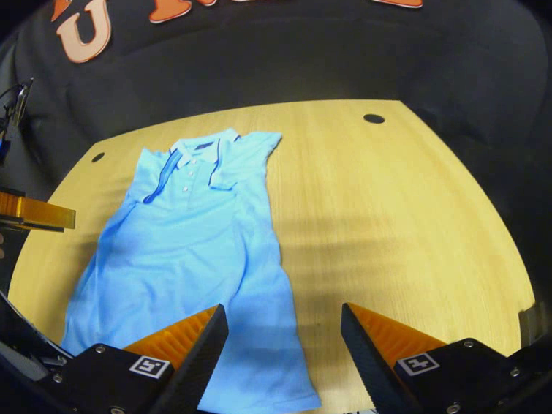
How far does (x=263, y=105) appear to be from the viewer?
62.6 centimetres

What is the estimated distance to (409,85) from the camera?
20.16 inches

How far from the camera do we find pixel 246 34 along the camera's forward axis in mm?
414

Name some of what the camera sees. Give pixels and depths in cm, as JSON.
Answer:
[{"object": "light blue polo shirt", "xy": [191, 231], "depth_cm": 32.2}, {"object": "wooden table", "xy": [395, 216], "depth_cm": 30.2}]

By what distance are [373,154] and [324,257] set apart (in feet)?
0.835

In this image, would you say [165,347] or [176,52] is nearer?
[165,347]

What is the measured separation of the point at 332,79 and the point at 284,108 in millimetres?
164

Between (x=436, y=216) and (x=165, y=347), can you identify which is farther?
(x=436, y=216)

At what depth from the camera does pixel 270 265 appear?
0.270 m

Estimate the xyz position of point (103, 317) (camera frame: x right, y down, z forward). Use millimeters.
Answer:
(-243, 175, 226)

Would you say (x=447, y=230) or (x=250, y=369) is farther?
(x=447, y=230)

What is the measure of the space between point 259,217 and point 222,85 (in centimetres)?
48.0

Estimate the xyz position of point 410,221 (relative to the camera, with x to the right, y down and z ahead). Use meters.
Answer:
(0.190, 0.024, 0.292)

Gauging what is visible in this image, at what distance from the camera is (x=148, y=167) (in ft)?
1.432

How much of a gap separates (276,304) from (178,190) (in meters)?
0.279

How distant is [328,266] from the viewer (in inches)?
10.53

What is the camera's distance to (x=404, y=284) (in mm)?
234

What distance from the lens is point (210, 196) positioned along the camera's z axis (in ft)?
1.208
